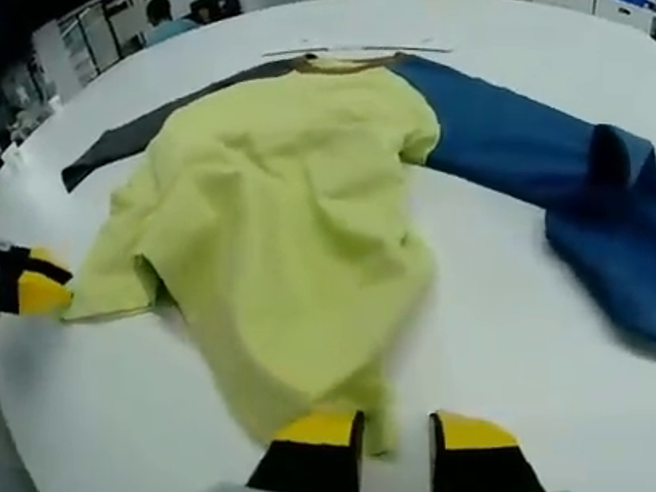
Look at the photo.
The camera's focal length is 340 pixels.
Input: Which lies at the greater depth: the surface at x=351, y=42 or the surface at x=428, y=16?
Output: The surface at x=428, y=16
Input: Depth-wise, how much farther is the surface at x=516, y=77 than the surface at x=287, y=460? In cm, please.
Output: 20.5 cm
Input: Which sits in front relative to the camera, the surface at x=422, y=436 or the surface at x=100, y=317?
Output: The surface at x=422, y=436
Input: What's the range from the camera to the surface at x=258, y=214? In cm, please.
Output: 17.7 cm
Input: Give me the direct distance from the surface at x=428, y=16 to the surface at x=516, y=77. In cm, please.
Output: 34.0 cm
